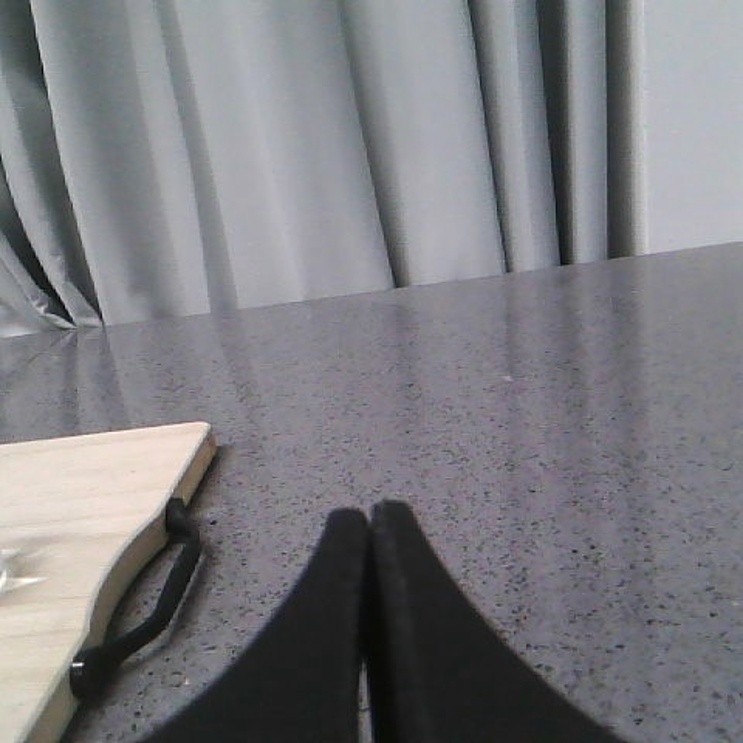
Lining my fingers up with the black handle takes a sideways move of 92 mm to the left.
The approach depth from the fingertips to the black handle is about 102 mm.
